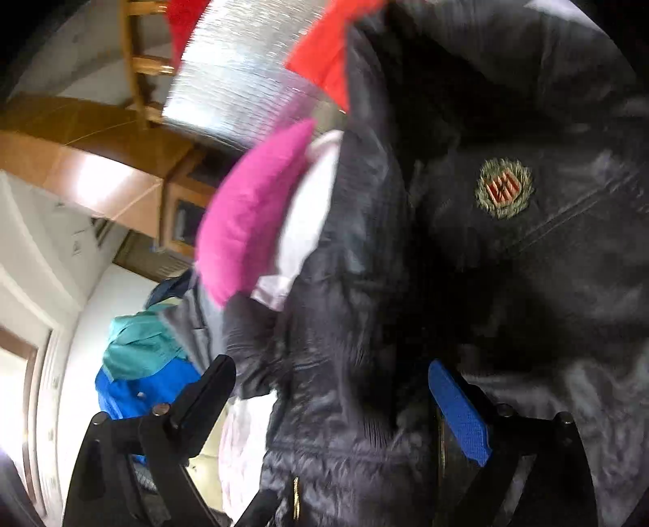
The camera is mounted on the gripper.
Let me check the distance from the spot at pixel (x=194, y=471) to the spot at pixel (x=256, y=438).
(1) 10.5 inches (2) 17.6 inches
-> (2)
Let me check the distance from the spot at pixel (x=303, y=136) to the spot at pixel (x=231, y=300).
(1) 12.0 inches (2) 21.7 inches (3) 70.9 inches (4) 39.2 inches
-> (1)
Let me check the distance from the spot at pixel (x=207, y=239) to the spot at pixel (x=120, y=289).
(1) 166.9 inches (2) 253.9 inches (3) 386.3 inches
-> (1)
Is the spot at pixel (x=194, y=471) at less than 46 inches from the camera?
(1) Yes (2) No
-> (1)
What is the distance between the camera and the spot at pixel (x=207, y=239)?
(1) 29.9 inches (2) 18.0 inches (3) 49.8 inches
-> (2)
Is the spot at pixel (x=231, y=300) or the spot at pixel (x=167, y=161) the nearer one?
(1) the spot at pixel (x=231, y=300) (2) the spot at pixel (x=167, y=161)
-> (1)
Work out whether the spot at pixel (x=256, y=438) or the spot at pixel (x=120, y=289) is the more distant one.
(1) the spot at pixel (x=120, y=289) (2) the spot at pixel (x=256, y=438)
-> (1)
